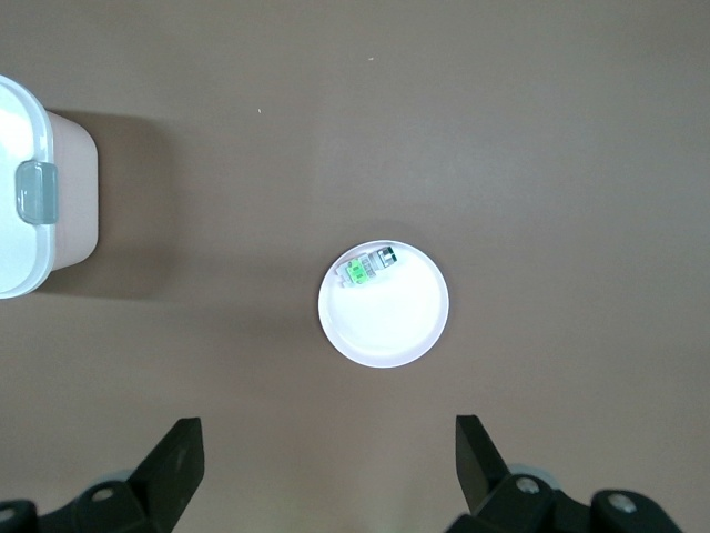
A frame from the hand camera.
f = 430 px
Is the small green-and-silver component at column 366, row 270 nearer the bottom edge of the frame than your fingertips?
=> No
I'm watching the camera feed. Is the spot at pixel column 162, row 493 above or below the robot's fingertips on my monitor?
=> Below
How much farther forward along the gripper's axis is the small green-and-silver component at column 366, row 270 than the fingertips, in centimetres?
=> 42.9 centimetres
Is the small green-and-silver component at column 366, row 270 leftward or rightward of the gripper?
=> Right
